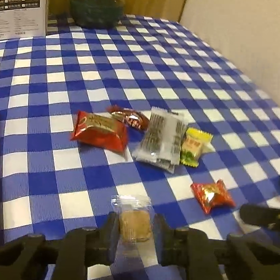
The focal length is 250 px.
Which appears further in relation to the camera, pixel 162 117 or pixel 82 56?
pixel 82 56

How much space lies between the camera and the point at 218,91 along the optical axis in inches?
16.86

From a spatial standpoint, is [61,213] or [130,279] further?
[61,213]

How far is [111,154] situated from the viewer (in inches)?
10.49

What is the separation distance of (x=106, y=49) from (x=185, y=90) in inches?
7.01

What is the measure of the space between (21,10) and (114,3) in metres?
0.205

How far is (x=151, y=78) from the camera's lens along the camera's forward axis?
1.339 feet

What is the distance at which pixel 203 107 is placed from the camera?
37.7cm

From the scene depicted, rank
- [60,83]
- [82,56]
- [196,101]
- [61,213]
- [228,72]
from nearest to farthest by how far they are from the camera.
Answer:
[61,213] → [60,83] → [196,101] → [82,56] → [228,72]

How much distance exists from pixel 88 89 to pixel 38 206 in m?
0.197

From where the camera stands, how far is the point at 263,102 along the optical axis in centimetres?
44.0

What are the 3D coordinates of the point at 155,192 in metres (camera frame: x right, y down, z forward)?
(0.015, 0.051, 0.241)

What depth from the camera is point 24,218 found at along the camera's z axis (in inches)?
7.56

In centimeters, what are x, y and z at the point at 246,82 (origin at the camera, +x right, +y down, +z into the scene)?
(22.5, -12.4, 48.6)

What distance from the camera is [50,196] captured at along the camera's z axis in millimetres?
213

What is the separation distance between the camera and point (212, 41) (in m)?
0.607

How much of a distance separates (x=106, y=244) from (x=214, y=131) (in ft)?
0.899
